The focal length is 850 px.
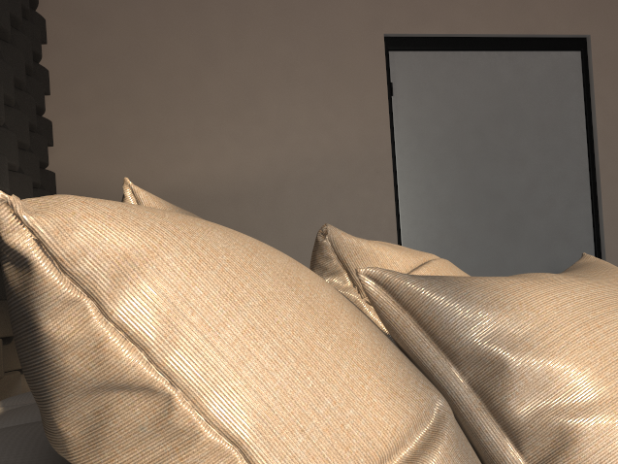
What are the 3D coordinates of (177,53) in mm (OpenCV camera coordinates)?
(-546, -745, 3717)

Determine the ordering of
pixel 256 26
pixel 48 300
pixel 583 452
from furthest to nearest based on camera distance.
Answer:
pixel 256 26 > pixel 583 452 > pixel 48 300

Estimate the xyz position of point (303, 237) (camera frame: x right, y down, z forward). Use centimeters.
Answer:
(-2, 2, 372)

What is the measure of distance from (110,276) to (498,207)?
135 inches

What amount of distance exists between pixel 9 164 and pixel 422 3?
80.4 inches

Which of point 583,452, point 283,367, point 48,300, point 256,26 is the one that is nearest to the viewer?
point 48,300

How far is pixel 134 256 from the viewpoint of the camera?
64cm

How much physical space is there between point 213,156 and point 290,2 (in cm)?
76

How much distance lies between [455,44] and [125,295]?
11.5ft

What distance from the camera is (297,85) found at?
12.4 ft

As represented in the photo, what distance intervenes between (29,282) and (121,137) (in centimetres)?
313

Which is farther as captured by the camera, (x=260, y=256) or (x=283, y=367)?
(x=260, y=256)

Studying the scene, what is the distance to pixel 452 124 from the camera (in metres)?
3.90

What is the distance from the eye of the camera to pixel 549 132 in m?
3.96

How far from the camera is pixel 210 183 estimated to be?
369 cm

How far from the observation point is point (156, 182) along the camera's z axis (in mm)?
3662

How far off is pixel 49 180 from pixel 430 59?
1725 millimetres

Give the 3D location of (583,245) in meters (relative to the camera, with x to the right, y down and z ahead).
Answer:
(1.30, 0.06, 3.94)

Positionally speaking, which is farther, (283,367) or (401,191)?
(401,191)

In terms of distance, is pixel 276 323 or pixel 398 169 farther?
pixel 398 169

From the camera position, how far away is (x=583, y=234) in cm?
394

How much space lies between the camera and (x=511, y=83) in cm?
395

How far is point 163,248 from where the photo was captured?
2.14 feet
